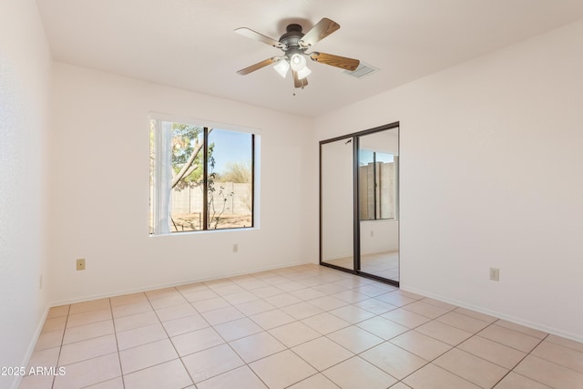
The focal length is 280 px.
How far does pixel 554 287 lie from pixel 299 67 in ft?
9.07

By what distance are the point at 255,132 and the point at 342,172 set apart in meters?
1.50

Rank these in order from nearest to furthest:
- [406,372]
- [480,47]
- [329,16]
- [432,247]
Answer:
[406,372] < [329,16] < [480,47] < [432,247]

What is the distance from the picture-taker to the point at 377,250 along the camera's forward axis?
408 centimetres

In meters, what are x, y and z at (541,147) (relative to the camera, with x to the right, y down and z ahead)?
(2.14, -0.41, 2.42)

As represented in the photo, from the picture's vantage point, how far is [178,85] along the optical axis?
138 inches

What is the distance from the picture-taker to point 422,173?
10.8 feet

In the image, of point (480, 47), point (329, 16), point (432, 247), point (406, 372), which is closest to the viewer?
point (406, 372)

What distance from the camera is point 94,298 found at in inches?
120

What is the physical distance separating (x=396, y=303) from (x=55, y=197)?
3720 mm

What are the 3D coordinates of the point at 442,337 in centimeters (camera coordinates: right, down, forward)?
(121, 115, 228)

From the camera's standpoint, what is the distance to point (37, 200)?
7.46 feet

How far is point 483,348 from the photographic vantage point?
2117mm

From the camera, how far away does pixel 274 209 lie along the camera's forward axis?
4.50 meters

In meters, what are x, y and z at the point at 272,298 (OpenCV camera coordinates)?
(-0.21, 1.16, 3.16)

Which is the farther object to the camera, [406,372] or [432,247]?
[432,247]

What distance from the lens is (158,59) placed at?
2.86 metres

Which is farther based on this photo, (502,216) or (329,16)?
(502,216)

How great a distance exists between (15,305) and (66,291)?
1.54 metres

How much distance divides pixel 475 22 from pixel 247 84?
234 cm

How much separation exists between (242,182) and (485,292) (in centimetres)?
332

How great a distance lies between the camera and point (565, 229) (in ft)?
7.54
